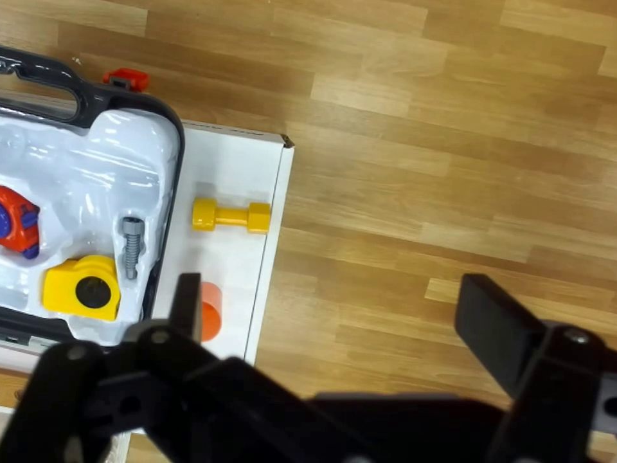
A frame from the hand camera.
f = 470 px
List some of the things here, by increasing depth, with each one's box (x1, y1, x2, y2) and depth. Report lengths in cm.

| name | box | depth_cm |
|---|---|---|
| grey bolt | [121, 217, 145, 280] | 38.3 |
| yellow toy dumbbell | [42, 255, 120, 321] | 39.7 |
| yellow toy dumbbell | [192, 198, 271, 234] | 40.8 |

